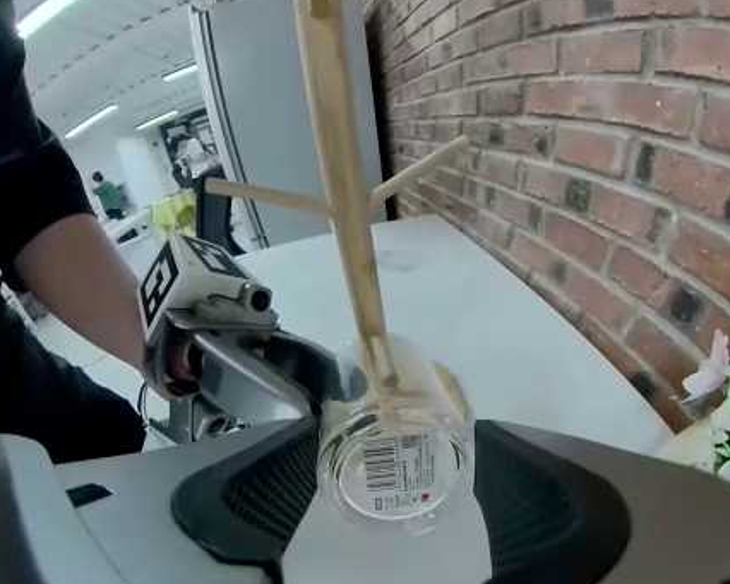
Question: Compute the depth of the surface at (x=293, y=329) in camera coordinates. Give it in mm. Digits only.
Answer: 399

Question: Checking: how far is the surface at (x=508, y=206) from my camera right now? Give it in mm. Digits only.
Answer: 400

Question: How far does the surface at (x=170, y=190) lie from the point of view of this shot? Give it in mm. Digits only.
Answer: 3547

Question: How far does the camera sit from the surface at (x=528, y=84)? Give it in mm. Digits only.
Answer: 263

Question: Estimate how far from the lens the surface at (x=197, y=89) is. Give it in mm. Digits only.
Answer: 3335

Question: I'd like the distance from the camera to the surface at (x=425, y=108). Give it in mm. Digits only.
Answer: 586

